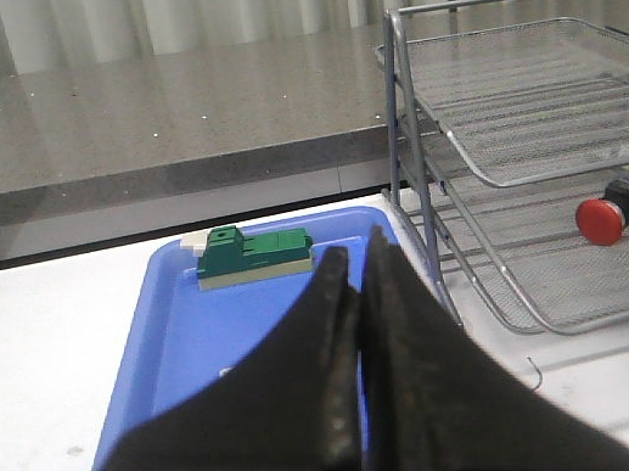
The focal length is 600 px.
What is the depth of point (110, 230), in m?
0.725
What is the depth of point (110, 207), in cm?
71.2
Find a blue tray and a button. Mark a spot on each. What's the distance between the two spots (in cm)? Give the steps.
Blue tray: pixel (183, 337), depth ≈ 55.7 cm
Button: pixel (618, 212), depth ≈ 56.5 cm
Difference in the image plane ≈ 42.3 cm
Depth difference = 56.5 - 55.7 = 0.8 cm
Straight-line distance = √(difference in the image plane² + depth difference²) = √(42.3² + 0.8²) = 42.3 cm
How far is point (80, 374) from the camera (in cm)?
52.9
